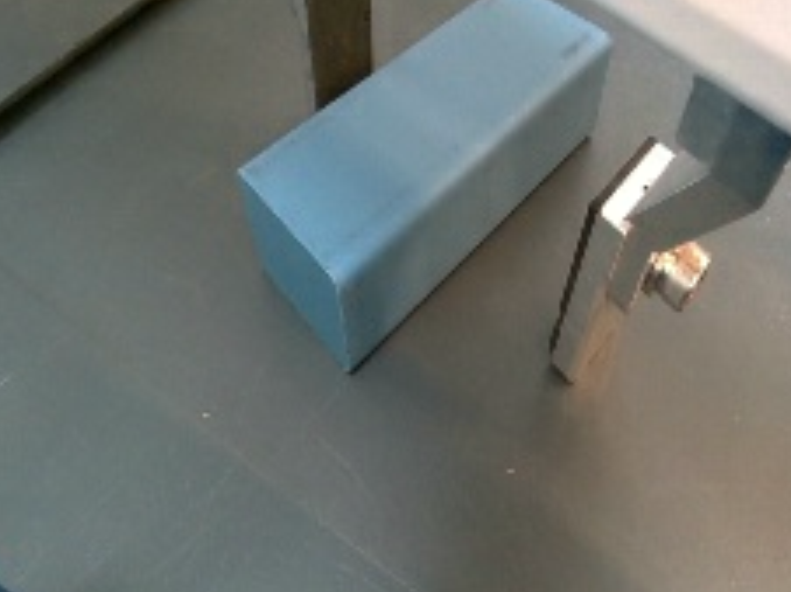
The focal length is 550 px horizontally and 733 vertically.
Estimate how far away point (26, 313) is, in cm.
14.5
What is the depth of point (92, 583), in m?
0.109
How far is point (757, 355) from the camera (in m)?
0.131
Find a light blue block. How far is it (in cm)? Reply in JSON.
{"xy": [358, 215], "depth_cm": 12.1}
